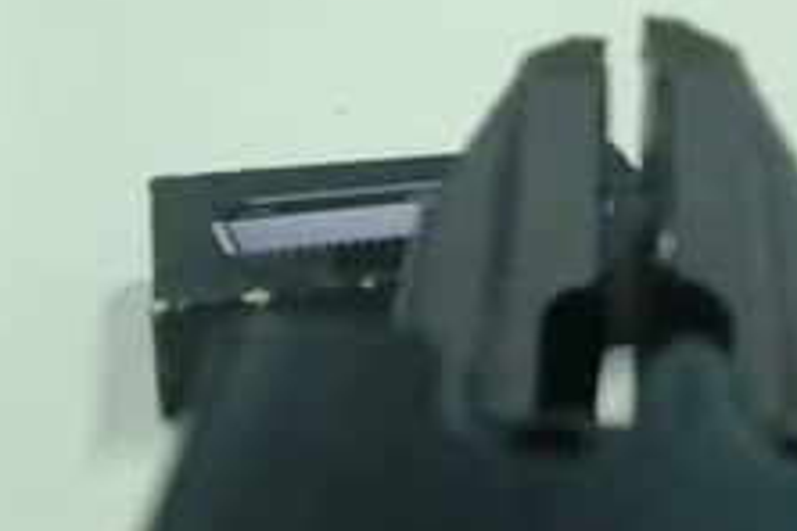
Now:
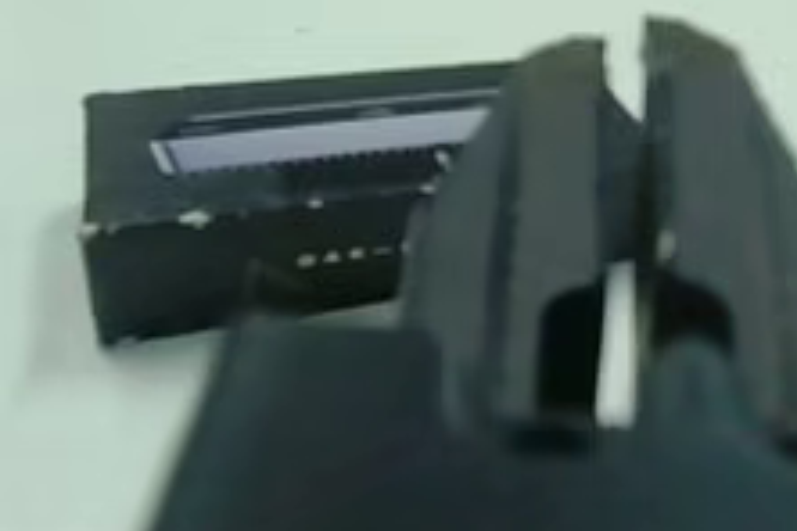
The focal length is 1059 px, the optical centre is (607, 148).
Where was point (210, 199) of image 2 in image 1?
[270, 278]
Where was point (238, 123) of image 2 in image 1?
[293, 205]
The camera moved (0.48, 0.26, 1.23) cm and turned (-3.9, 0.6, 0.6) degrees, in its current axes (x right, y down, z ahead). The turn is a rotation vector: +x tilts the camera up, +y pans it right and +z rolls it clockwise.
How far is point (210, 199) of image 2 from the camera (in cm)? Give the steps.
Match in image 1: (270, 278)
Lens distortion: small
Corrected for the turn = (270, 278) rotated by (3.9, -0.6, -0.6) degrees = (261, 209)
Shift in x = 261 - 210 = 51 px
Pixels from centre = 261 - 607 = -346 px
Depth = (focal length · move right - pixels from centre · move ahead) / shift = (1059 · 0.48 - (-346) · 1.23) / 51 = (508.32 - (-425.58)) / 51 = 933.9 / 51 = 18.3 cm
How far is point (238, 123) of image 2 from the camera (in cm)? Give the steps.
Match in image 1: (293, 205)
Lens distortion: small
Corrected for the turn = (293, 205) rotated by (3.9, -0.6, -0.6) degrees = (282, 136)
Shift in x = 282 - 238 = 44 px
Pixels from centre = 282 - 607 = -325 px
Depth = (focal length · move right - pixels from centre · move ahead) / shift = (1059 · 0.48 - (-325) · 1.23) / 44 = (508.32 - (-399.75)) / 44 = 908.07 / 44 = 20.6 cm
